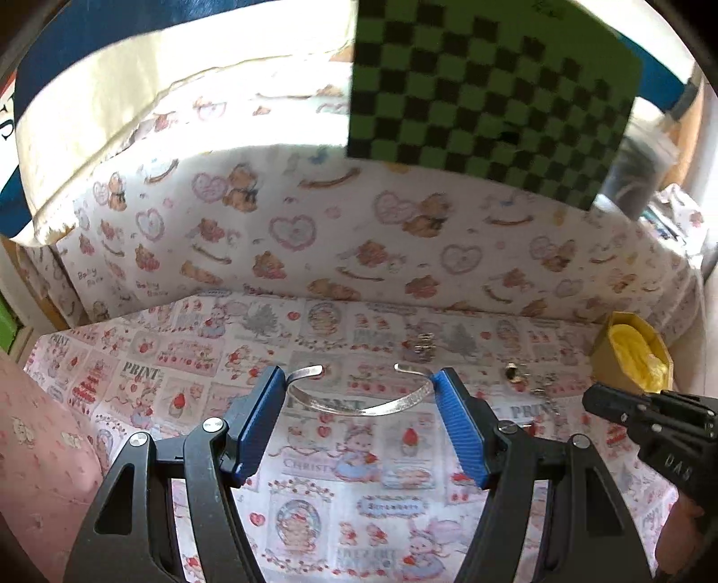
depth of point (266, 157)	153 mm
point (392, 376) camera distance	201 mm
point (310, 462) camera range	153 mm
